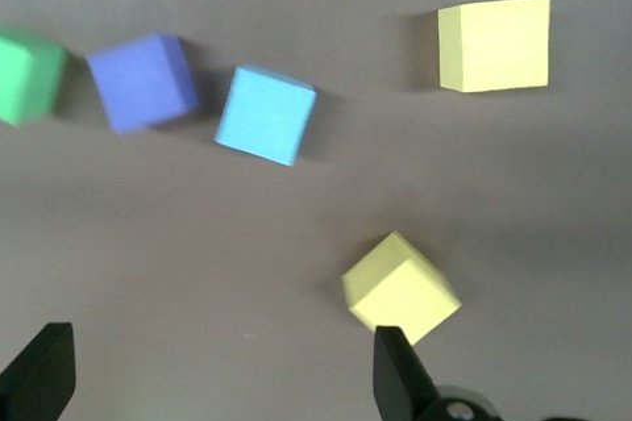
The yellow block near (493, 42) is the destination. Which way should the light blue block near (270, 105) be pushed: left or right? right
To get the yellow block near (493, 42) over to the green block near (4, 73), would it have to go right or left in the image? left
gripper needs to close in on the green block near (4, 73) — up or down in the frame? up
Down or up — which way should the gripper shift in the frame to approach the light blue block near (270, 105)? up
